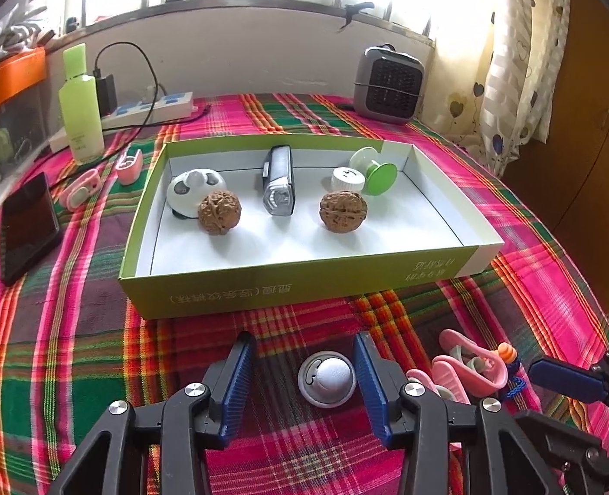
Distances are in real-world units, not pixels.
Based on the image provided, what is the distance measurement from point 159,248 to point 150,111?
26.6 centimetres

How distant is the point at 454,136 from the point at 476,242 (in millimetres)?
623

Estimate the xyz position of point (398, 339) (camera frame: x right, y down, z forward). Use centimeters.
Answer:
(5.3, 5.1, 13.6)

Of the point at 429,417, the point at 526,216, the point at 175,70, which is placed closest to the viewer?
the point at 429,417

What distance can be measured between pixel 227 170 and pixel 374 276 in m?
0.161

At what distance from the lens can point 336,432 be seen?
0.099 m

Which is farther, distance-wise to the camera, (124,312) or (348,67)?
(348,67)

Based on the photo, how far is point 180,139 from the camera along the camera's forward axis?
272mm

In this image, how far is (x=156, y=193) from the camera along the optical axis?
16.5 centimetres

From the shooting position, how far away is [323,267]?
0.405 ft

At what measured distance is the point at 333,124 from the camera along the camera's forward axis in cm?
36.3

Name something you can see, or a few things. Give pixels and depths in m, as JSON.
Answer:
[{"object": "round white knob", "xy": [326, 379], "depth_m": 0.105}, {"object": "green tray", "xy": [304, 286], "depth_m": 0.131}]

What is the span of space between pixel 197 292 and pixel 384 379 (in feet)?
0.287

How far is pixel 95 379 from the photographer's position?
93mm

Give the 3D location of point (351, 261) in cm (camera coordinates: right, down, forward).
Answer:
(2.2, 0.6, 12.6)

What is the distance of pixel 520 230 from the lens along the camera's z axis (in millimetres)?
247

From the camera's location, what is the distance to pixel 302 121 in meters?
0.354

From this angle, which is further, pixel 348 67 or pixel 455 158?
pixel 348 67
